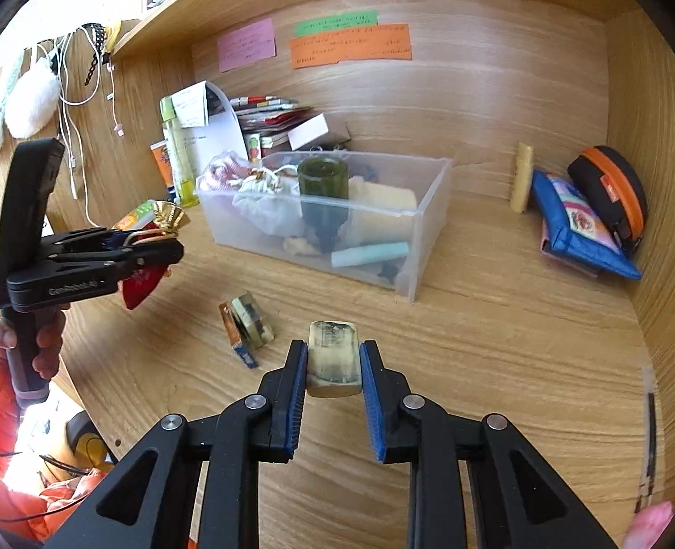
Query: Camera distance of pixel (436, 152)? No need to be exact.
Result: I'd say 38 cm.
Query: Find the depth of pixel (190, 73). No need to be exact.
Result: Somewhere near 43 cm.
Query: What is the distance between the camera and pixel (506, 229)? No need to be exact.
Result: Roughly 30 cm from the viewpoint.
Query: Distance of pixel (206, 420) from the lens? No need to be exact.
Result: 7 cm, roughly.
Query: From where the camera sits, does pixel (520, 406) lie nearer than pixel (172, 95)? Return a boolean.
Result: True
